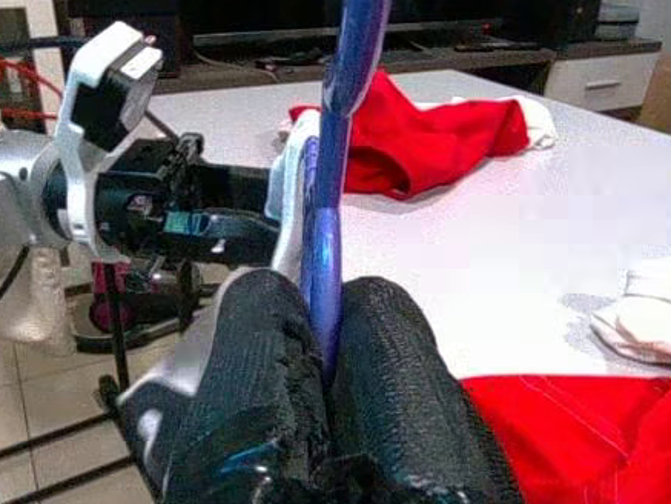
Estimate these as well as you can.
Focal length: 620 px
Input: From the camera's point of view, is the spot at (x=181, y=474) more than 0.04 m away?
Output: yes
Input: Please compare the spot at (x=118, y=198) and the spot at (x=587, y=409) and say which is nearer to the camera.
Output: Pretty sure it's the spot at (x=118, y=198).
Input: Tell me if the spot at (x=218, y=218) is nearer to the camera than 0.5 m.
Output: yes
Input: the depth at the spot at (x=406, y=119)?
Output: That's 0.765 m.
